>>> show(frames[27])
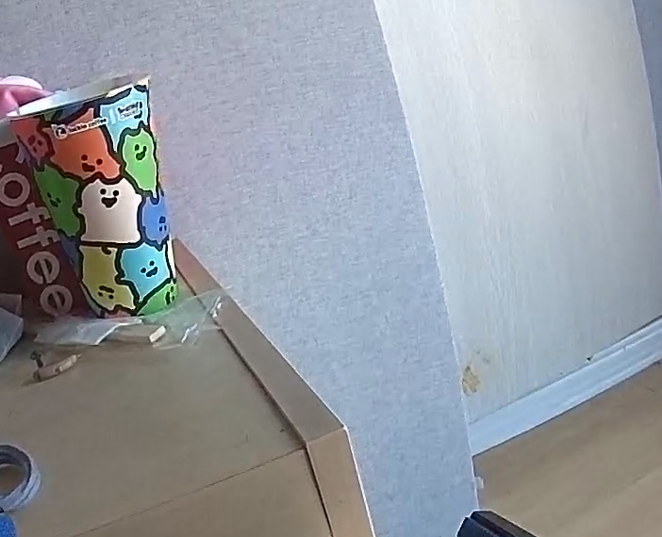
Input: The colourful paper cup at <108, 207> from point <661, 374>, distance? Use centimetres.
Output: 111.0
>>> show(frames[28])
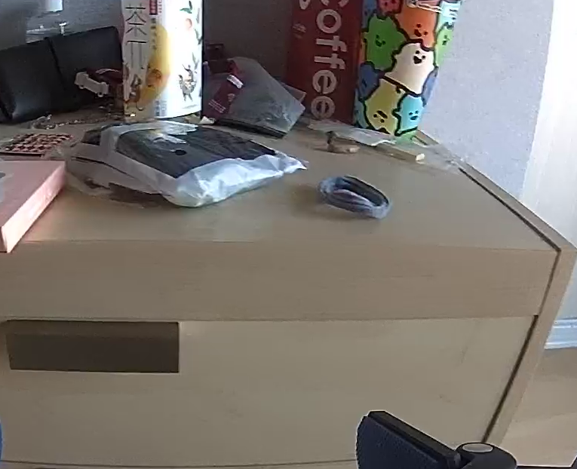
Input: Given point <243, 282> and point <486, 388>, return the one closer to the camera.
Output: point <243, 282>
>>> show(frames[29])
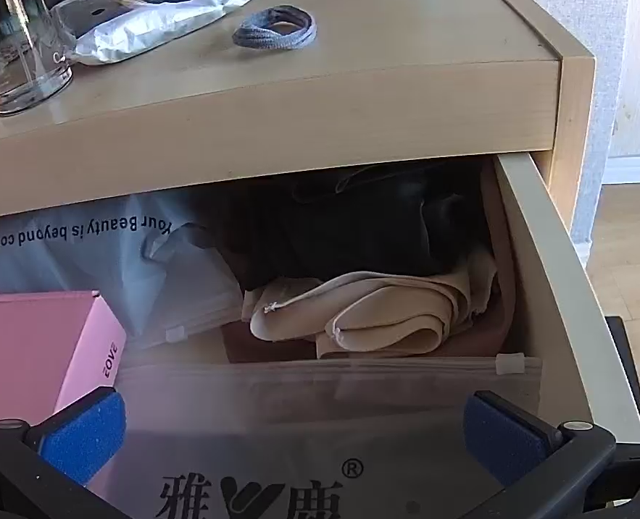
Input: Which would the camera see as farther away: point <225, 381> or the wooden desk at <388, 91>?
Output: point <225, 381>
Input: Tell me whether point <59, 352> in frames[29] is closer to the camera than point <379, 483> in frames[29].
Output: nope
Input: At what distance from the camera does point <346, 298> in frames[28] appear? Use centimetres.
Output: 31.1
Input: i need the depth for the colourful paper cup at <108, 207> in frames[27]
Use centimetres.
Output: 39.9
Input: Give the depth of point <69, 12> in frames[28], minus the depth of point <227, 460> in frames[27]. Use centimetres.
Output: 30.2
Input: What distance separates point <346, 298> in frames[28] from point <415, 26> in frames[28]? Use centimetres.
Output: 26.1
